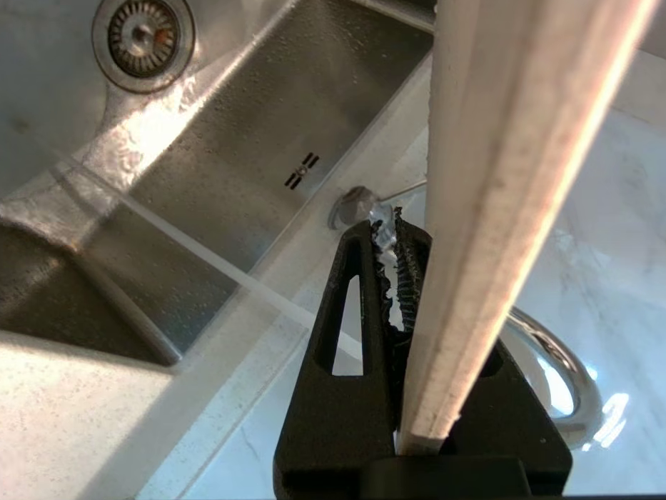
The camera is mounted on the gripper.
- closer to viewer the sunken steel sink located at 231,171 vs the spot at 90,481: The spot at 90,481
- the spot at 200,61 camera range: 0.552m
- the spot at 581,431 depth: 0.335m
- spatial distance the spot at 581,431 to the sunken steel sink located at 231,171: 0.433m
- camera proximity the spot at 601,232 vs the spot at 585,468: The spot at 585,468
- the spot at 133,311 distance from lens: 0.509m
